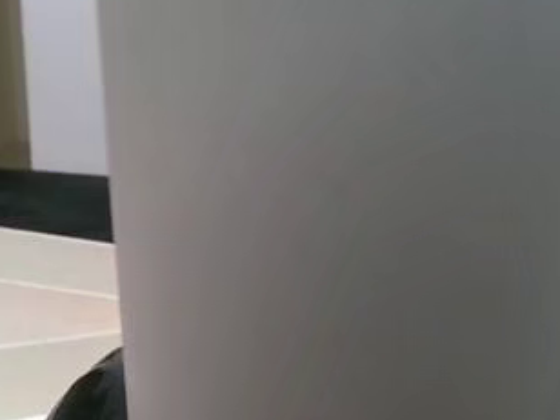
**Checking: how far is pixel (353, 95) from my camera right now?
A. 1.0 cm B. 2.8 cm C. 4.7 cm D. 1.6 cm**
C

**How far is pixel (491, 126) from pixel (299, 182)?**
1.3 cm

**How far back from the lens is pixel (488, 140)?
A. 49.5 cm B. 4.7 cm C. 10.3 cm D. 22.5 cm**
B

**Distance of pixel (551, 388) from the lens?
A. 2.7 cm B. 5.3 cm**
B

